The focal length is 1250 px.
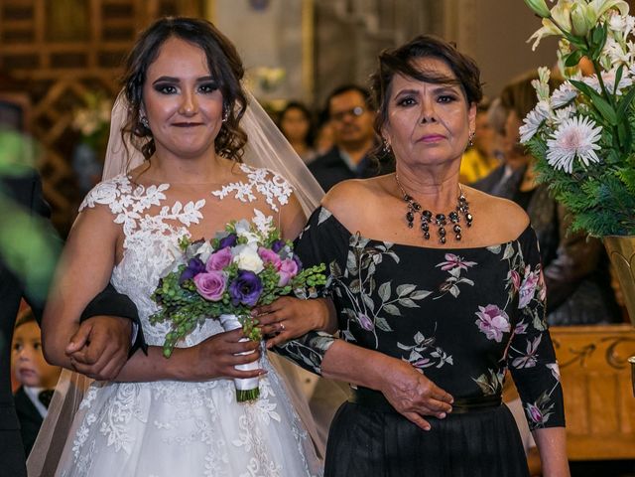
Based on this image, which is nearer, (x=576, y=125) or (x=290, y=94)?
(x=576, y=125)

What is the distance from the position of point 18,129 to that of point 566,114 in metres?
13.1

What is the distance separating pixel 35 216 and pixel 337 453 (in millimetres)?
1046

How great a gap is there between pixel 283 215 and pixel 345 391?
73 cm

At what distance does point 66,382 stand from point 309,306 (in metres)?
1.14

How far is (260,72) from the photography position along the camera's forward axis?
15.5 meters

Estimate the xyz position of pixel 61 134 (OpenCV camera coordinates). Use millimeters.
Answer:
(-3526, -1426, 17203)

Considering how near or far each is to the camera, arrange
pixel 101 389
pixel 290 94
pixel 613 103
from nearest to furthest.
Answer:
1. pixel 613 103
2. pixel 101 389
3. pixel 290 94

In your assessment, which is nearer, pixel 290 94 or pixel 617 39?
pixel 617 39

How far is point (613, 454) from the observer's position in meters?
5.96

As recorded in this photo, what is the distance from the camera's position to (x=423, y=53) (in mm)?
3541

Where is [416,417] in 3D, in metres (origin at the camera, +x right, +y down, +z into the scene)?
(0.27, 0.48, 3.36)

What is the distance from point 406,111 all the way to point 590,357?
273 cm

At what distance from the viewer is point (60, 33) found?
679 inches

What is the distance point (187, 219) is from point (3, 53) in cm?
1428

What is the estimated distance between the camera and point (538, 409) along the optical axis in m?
3.65

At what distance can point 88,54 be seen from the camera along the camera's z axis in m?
17.2

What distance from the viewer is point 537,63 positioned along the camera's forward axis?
32.1 feet

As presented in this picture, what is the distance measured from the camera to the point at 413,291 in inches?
135

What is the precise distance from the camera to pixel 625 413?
596cm

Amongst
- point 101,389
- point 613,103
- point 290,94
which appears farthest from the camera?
point 290,94

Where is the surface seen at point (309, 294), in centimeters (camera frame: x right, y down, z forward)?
(-2, 16, 353)
